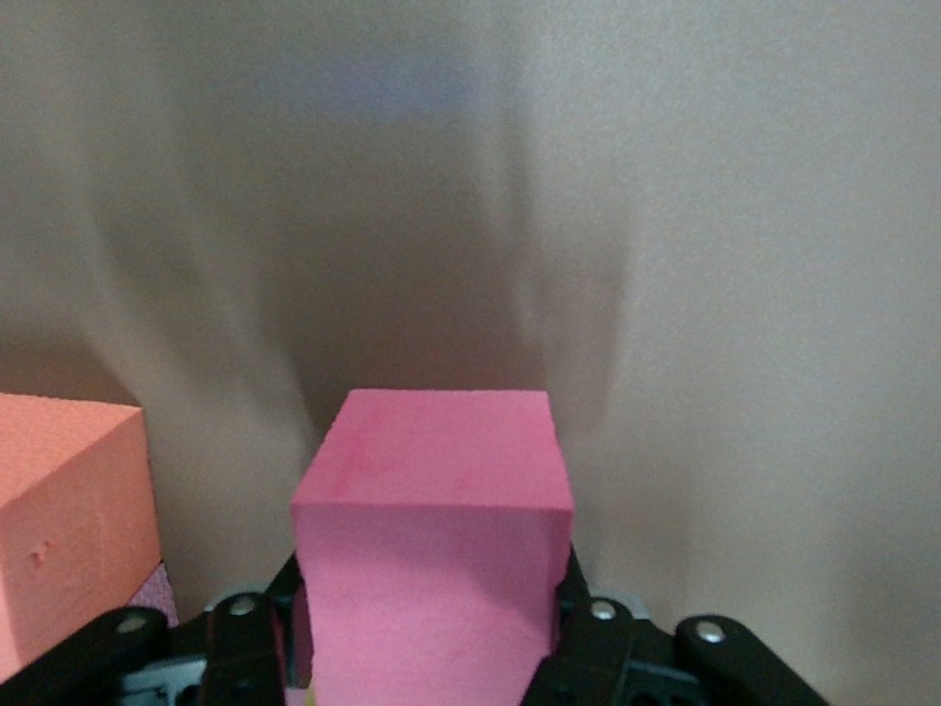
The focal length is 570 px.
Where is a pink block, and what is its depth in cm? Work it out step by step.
Position in the image: (433, 500)
Edge pixels: (297, 547), (568, 547)
Apparent span = 568 - 297 = 271 px
Physical span: about 5.6 cm
Depth = focal length * physical span / apparent span = 570 * 5.6 / 271 = 11.8 cm
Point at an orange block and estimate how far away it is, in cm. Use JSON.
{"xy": [80, 540], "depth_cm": 15.7}
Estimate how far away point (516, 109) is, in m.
0.144
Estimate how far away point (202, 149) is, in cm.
15.1
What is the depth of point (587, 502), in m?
0.184
